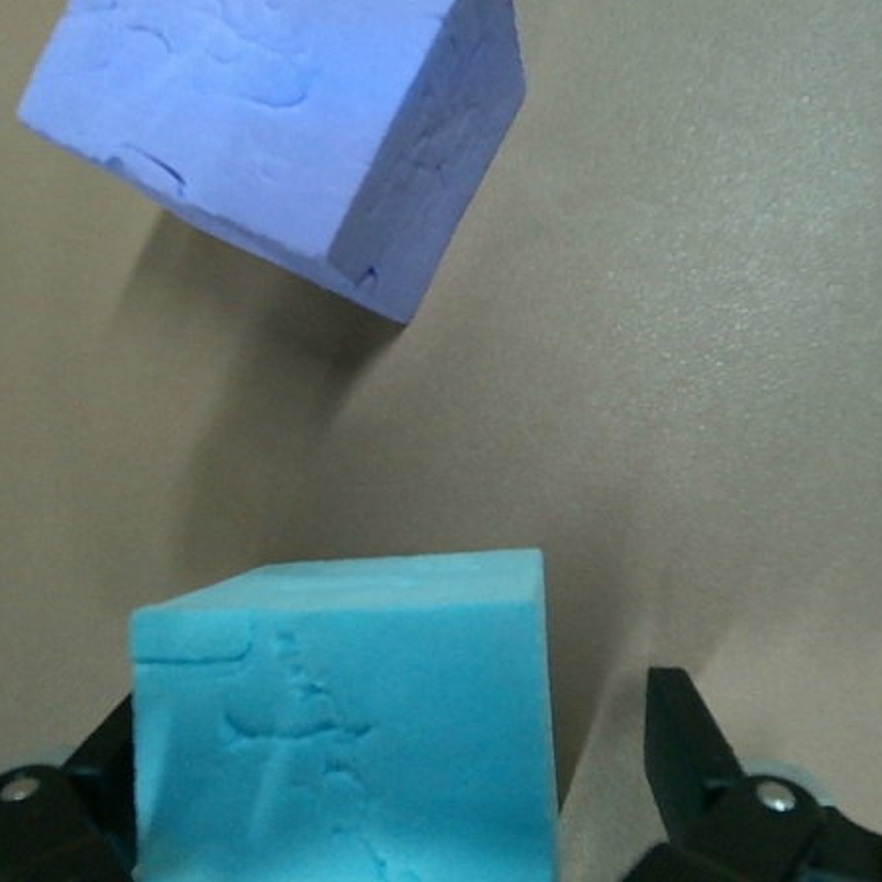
<question>Please find the distance between the light blue block @ [340, 716] and the gripper's fingertips. Report lengths in cm. No need to be exact.</question>
<answer>6cm</answer>
